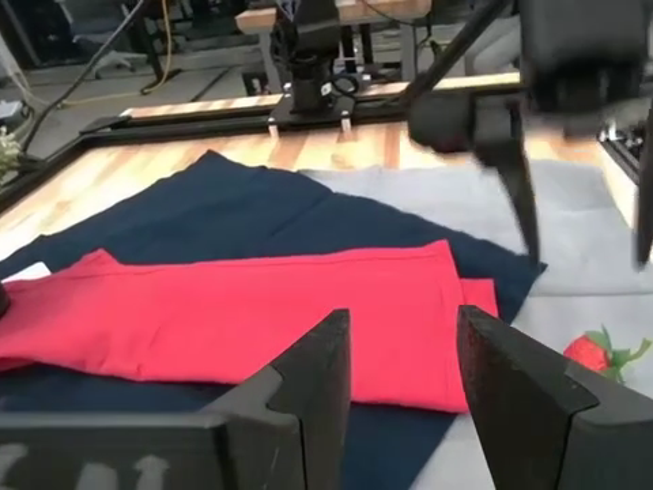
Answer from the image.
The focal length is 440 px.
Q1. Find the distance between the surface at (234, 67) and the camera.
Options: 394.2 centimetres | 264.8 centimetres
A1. 394.2 centimetres

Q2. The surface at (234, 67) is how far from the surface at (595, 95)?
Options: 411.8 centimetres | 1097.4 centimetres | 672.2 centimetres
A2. 411.8 centimetres

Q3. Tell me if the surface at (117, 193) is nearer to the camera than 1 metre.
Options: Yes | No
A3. Yes

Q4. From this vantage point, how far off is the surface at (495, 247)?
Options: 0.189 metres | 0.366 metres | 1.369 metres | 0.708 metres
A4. 0.366 metres

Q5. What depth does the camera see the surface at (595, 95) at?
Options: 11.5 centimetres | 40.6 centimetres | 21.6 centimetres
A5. 21.6 centimetres

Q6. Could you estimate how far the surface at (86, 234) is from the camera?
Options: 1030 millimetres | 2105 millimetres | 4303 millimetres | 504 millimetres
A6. 504 millimetres

